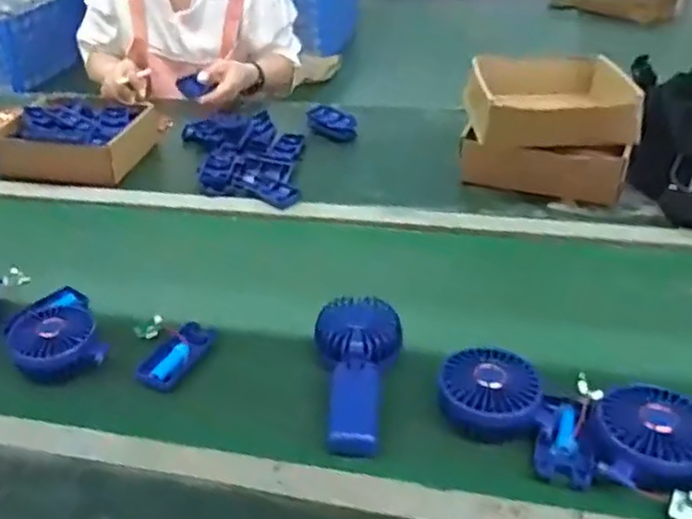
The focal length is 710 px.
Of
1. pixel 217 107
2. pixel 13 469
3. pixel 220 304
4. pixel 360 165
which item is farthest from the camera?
pixel 217 107

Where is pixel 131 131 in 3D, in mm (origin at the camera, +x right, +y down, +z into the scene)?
(-331, -197, 1060)

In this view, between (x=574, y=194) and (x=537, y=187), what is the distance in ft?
0.153

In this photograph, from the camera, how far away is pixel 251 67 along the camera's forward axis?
128.0 cm

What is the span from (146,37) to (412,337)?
812mm

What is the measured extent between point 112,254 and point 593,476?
62.1 cm

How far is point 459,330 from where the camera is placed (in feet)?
3.129

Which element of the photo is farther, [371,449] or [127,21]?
[127,21]

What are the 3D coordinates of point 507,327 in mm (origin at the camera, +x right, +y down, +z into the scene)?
(203, 85, 946)

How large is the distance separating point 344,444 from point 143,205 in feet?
1.706

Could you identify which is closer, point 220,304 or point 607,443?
point 607,443

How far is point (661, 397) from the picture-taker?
625 mm

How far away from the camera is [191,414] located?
2.230 ft

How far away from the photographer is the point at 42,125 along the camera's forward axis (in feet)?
3.425

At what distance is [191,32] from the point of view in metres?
1.337

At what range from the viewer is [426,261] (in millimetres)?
948

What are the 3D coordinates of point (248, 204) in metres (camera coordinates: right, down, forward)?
(-0.136, -0.076, 0.971)

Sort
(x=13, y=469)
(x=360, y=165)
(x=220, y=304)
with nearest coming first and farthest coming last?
(x=13, y=469), (x=220, y=304), (x=360, y=165)

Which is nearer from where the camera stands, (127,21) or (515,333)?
(515,333)

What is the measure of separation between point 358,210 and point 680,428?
47.8cm

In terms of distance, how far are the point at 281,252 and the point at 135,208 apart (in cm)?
20.9

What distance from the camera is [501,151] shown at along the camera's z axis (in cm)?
95.7

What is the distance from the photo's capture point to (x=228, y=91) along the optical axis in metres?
1.269
